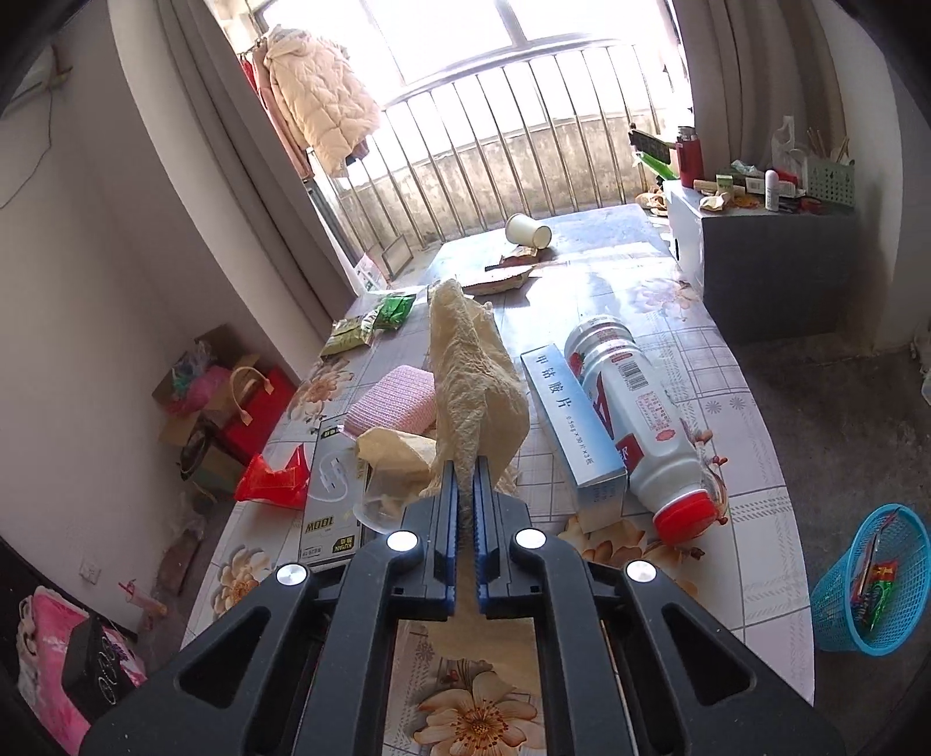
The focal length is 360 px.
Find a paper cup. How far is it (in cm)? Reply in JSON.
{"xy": [527, 230], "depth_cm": 68.4}
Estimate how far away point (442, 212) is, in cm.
216.1
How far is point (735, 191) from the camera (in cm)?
63.1
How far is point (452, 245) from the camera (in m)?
0.905
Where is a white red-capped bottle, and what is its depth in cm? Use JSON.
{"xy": [635, 425], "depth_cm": 21.7}
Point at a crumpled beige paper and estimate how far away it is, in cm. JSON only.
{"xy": [472, 373], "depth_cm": 13.6}
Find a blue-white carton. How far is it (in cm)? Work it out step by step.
Location: (571, 431)
Edge pixels: (553, 443), (603, 424)
Span in the image = sqrt((603 - 553)^2 + (443 - 424)^2) = 53 px
True span ≈ 3.4 cm
Depth = focal length * true span / span in the image = 360 * 3.4 / 53 = 23.1 cm
